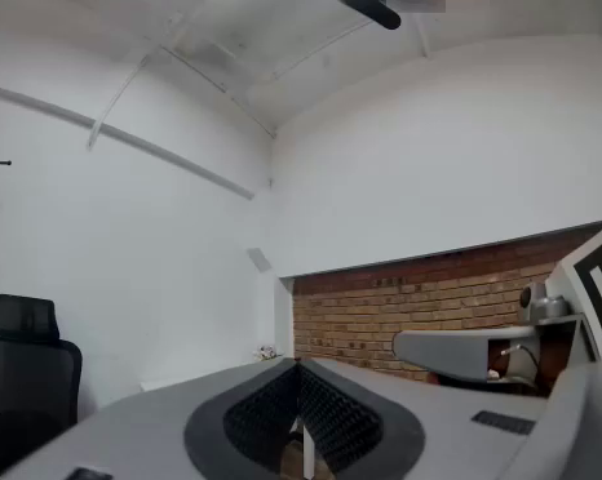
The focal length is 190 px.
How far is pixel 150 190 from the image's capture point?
3.544 ft

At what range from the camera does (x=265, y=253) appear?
1.59 meters

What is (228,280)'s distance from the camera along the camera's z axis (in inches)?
55.71

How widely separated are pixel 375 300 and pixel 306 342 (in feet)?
2.18

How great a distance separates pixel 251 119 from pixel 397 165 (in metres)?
1.65

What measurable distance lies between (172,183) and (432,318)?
1946 millimetres

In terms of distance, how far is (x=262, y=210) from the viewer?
1.69m

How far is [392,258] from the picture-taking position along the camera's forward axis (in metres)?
1.14

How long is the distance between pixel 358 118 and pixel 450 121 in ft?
2.52

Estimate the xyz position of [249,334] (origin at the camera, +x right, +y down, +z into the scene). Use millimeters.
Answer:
(-410, 760, 1424)

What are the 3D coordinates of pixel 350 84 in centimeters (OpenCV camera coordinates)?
(51.8, -163.4, 173.8)

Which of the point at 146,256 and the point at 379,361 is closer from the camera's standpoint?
the point at 146,256

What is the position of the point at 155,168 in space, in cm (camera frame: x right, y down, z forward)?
(-99.5, -51.5, 113.0)

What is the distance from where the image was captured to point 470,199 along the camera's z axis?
0.95 m

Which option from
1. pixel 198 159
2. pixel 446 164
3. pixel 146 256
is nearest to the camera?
pixel 146 256

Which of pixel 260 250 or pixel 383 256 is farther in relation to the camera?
pixel 260 250

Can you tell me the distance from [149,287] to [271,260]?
94.0 cm

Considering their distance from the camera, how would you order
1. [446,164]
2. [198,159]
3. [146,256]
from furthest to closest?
[198,159], [446,164], [146,256]

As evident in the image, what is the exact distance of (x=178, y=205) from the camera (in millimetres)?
1231

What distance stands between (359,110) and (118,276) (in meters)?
2.23

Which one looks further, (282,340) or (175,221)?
(282,340)

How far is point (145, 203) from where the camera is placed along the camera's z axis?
3.402 ft

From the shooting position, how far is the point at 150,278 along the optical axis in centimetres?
96.8
